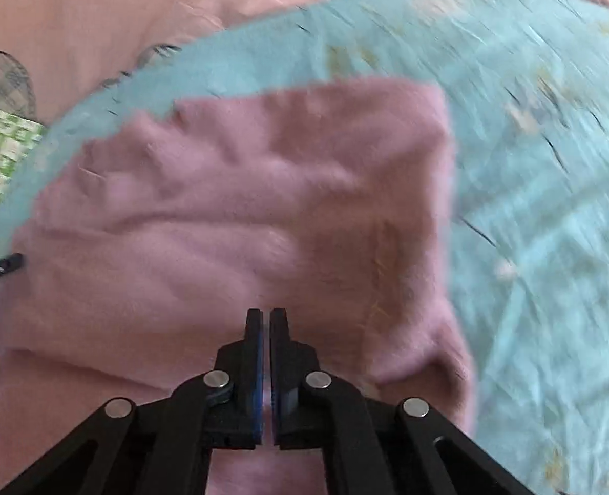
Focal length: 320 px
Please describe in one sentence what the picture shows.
A black gripper is positioned over a crumpled, soft-looking piece of fabric that lies on a patterned sheet.
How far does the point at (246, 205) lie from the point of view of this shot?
Roughly 192 mm
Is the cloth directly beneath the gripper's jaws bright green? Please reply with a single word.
No, pink.
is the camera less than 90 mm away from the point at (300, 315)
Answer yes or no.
No
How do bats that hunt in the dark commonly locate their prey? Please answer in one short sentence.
They commonly use echolocation.
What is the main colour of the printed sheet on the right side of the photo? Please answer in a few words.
Light blue or turquoise.
